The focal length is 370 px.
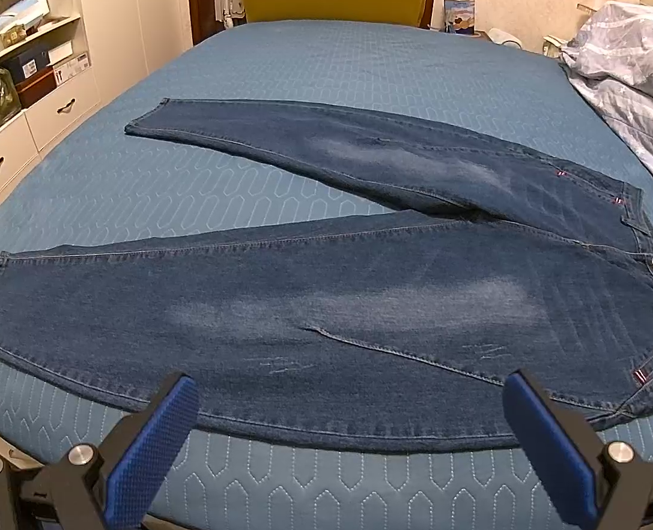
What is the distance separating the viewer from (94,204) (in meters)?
0.449

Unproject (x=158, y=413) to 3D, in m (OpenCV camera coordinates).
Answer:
(-0.045, 0.039, 0.086)

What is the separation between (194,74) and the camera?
2.877 feet

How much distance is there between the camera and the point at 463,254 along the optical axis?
0.354 metres

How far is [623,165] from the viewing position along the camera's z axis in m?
0.612

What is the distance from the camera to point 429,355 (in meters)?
0.281

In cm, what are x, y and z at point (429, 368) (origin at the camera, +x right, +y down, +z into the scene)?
(7.9, 8.0, 27.3)

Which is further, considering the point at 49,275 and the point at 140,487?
the point at 49,275

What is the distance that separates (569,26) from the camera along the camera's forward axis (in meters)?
1.668

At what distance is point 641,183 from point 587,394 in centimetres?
63.0

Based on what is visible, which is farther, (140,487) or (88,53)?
(88,53)

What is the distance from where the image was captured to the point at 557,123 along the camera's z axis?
2.359 feet

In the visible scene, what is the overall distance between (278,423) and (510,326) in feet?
0.687

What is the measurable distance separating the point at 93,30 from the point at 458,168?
6.776 ft

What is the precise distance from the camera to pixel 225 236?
0.382 meters

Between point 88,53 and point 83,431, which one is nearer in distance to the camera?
point 83,431

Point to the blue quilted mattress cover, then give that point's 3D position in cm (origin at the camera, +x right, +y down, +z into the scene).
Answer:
[353, 56], at (7.0, -60.6, 96.1)

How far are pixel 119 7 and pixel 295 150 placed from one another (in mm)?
2070
